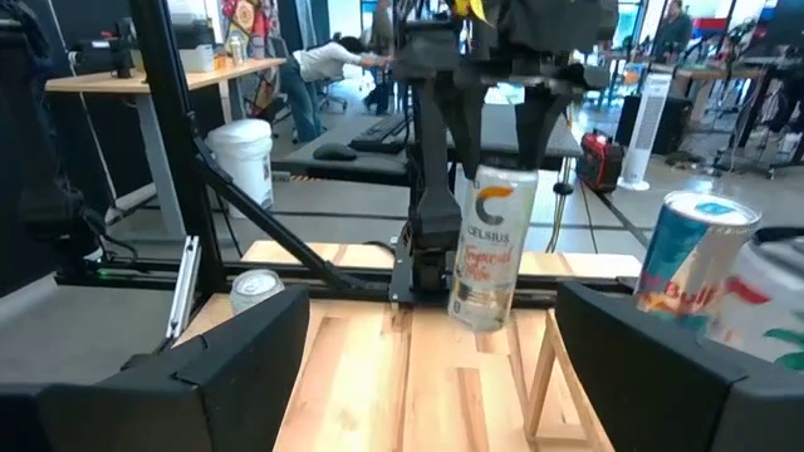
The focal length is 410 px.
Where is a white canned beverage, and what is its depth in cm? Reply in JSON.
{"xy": [500, 193], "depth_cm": 33.7}
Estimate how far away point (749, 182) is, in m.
3.500
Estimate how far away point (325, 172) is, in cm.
112.1
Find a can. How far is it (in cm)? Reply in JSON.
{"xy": [707, 224], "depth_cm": 24.9}
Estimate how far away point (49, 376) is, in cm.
153.5
